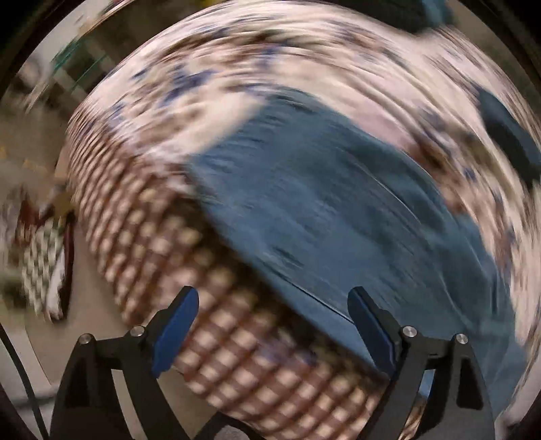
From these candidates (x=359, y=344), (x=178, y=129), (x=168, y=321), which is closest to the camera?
(x=168, y=321)

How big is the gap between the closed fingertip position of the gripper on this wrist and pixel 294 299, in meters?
0.06

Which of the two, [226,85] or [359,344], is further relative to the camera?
[226,85]

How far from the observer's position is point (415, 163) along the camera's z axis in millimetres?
183

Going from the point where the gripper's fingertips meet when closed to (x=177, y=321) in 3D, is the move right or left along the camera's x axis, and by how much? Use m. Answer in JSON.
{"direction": "left", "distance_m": 0.040}

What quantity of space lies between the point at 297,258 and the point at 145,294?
0.588ft

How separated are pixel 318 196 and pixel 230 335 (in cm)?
16.4

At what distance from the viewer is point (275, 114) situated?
0.693 ft

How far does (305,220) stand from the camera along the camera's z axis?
190mm

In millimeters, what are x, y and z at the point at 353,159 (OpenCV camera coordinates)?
(91, -76, 197)

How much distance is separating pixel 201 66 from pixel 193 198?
0.27 metres

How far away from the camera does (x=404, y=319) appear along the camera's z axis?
0.17 meters

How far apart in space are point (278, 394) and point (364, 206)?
0.22m

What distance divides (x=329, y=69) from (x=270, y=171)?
23.6 centimetres

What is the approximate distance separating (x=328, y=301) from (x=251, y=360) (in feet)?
0.33

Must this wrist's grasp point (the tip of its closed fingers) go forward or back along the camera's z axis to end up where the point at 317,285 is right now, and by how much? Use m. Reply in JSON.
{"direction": "forward", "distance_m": 0.050}

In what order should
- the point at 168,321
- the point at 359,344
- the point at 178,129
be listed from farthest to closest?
the point at 178,129 → the point at 359,344 → the point at 168,321

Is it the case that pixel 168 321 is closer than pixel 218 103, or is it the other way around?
pixel 168 321

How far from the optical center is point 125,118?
26.3 cm

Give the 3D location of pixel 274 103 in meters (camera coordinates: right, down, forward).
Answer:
(0.008, -0.156, 0.217)

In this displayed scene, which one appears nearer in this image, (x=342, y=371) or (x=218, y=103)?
(x=342, y=371)

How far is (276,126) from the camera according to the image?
20.7 centimetres

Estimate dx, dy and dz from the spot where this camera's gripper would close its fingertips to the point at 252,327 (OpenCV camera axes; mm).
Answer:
(-15, 62, 59)

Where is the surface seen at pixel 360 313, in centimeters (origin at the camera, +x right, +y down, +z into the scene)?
(4.6, 4.1, 8.9)

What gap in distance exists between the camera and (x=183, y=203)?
0.21m

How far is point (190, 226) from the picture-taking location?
0.682ft

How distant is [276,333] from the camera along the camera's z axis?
187 millimetres
